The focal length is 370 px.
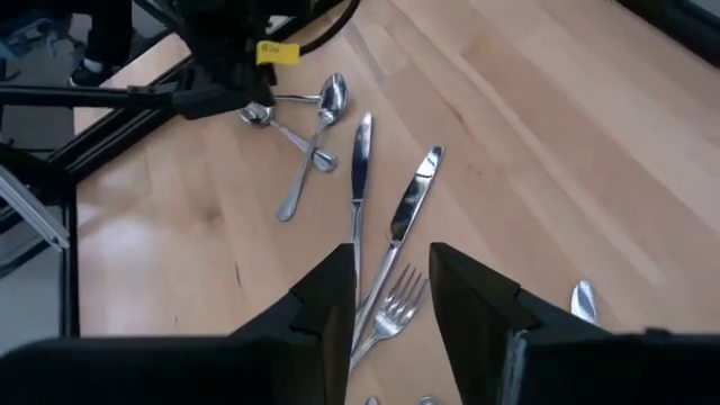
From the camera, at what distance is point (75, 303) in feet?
1.555

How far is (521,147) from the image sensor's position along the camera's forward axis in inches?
13.44

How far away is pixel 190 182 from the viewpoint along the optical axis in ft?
1.573

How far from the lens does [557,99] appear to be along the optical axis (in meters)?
0.347

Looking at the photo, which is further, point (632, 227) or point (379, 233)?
point (379, 233)

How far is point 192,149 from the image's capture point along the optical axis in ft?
1.649

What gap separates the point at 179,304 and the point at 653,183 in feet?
1.557

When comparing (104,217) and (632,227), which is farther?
(104,217)

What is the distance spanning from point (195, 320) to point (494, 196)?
0.336 meters

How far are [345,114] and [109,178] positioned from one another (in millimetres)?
385

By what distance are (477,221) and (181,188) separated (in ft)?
1.230

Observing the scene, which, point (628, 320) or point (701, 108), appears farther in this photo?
point (701, 108)

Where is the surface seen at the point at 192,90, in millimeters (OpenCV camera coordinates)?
(-118, -78, 260)

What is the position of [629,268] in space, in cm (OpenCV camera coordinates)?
(20.8, 5.2, 27.7)

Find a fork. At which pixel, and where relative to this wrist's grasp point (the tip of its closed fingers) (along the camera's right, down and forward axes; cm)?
(393, 304), offset (2.1, 7.5, 21.8)

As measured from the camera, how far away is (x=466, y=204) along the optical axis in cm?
34.0

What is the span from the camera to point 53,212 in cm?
53.1

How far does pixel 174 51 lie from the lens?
0.605 metres
